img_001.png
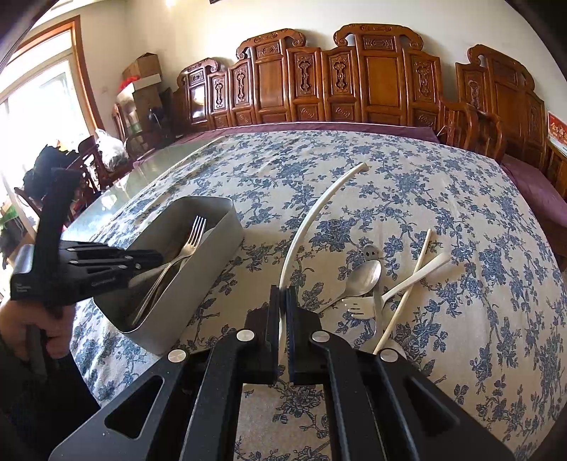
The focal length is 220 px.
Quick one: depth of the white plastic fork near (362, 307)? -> approximately 0.194 meters
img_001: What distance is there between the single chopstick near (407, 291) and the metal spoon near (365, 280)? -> approximately 0.047 meters
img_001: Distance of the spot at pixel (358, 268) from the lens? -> approximately 0.226 meters
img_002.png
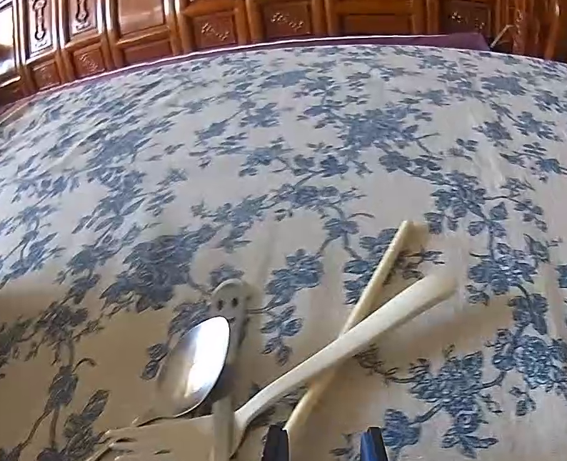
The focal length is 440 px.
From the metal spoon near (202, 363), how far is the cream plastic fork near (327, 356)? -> approximately 0.049 meters
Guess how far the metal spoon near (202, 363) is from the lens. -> approximately 0.164 meters
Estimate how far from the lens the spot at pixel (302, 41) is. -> approximately 1.102 meters
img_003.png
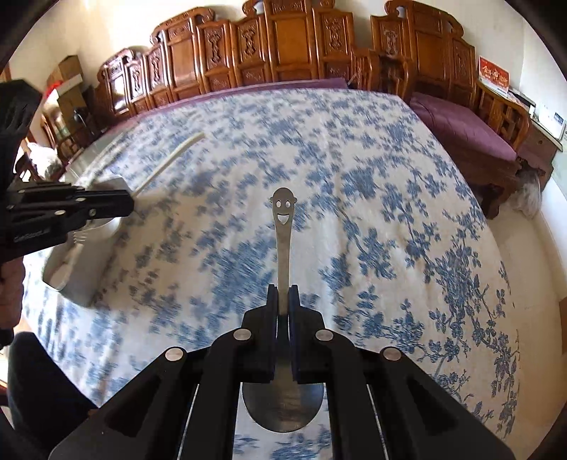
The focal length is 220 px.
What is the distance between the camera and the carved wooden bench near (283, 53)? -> approximately 0.898 meters
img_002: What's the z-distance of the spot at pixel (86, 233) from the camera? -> approximately 0.279 meters
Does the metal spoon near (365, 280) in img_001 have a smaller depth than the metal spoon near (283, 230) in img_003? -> no
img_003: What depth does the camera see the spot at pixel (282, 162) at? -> approximately 0.310 meters
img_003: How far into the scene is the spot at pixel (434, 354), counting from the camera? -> approximately 0.137 meters
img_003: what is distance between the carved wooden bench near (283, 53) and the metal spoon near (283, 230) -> approximately 1.279 meters
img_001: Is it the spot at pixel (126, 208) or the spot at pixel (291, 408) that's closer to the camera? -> the spot at pixel (291, 408)
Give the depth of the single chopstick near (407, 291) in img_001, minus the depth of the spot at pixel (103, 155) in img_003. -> -0.336 meters
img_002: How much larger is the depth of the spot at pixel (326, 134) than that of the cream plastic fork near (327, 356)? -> approximately 0.175 meters
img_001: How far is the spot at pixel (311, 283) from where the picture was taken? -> approximately 0.226 meters
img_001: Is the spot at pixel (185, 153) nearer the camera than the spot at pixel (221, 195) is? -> no
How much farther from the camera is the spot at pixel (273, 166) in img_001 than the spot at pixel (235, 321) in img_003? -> 0.282 meters
